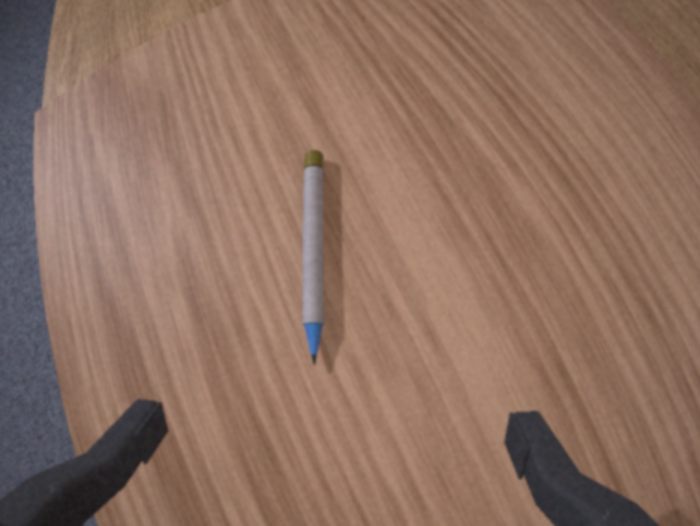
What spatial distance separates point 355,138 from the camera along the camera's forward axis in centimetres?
22.0

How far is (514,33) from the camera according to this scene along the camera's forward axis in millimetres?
236

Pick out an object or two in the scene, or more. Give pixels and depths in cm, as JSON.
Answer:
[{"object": "pen", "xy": [314, 249], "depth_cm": 19.3}]

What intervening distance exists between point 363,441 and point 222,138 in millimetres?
170

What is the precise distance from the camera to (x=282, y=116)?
231 mm

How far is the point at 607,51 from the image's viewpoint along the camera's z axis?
0.742 feet

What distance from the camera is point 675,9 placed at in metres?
0.239

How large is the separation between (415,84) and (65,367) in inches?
9.48

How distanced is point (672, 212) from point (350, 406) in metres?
0.188

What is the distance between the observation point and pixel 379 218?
0.668 ft

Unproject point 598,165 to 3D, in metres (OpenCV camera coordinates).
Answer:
(0.126, -0.052, 0.201)

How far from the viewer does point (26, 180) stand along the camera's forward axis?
114.8 cm

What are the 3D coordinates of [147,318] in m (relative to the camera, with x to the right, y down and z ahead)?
(-0.099, 0.026, 0.202)

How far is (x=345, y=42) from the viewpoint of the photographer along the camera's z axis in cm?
24.5

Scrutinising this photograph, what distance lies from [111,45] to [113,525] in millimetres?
319
